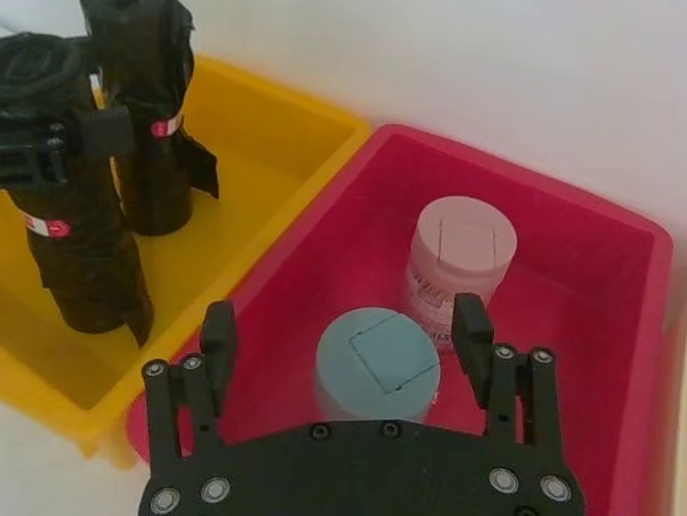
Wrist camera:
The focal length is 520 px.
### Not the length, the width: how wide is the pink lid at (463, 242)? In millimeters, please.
Something like 49 mm.

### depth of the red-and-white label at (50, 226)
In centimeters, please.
It's 23.5 cm away.

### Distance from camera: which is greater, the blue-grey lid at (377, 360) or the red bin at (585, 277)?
Probably the red bin.

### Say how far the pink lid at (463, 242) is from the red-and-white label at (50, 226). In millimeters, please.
I get 193 mm.

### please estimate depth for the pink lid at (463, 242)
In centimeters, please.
Depth: 25.4 cm.

